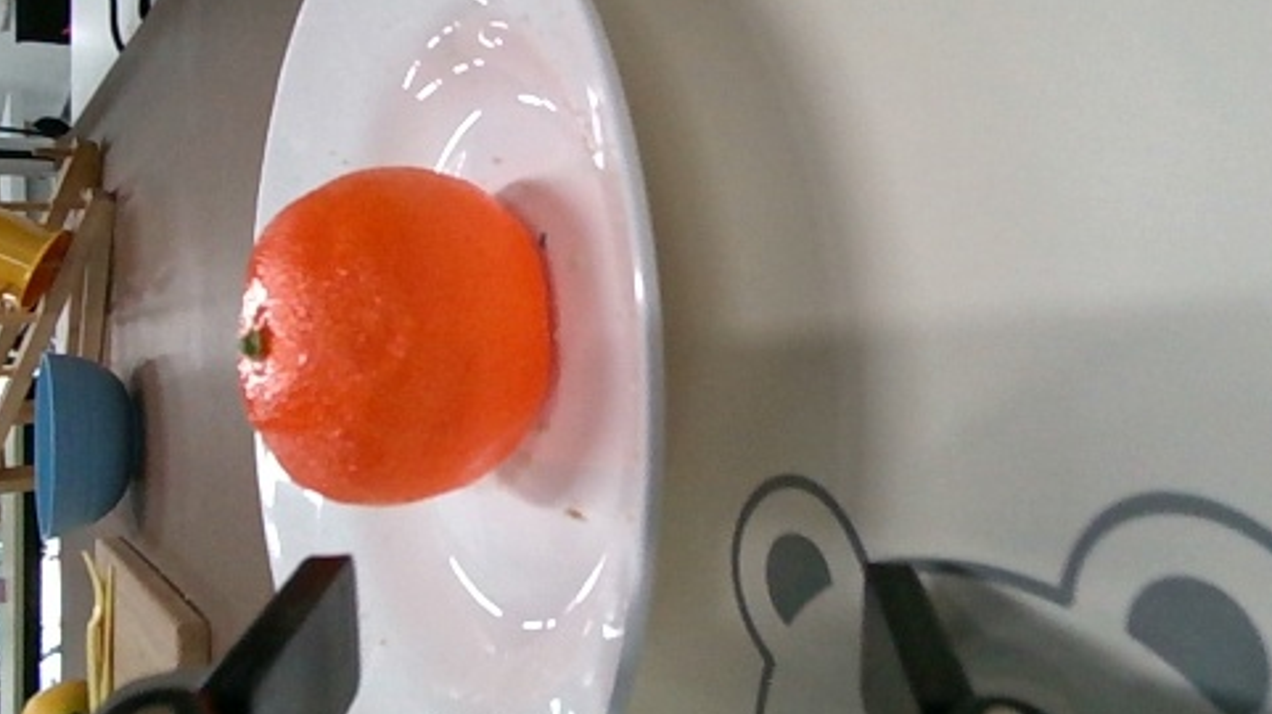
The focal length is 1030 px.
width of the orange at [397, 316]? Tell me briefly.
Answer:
Approximately 0.063 m.
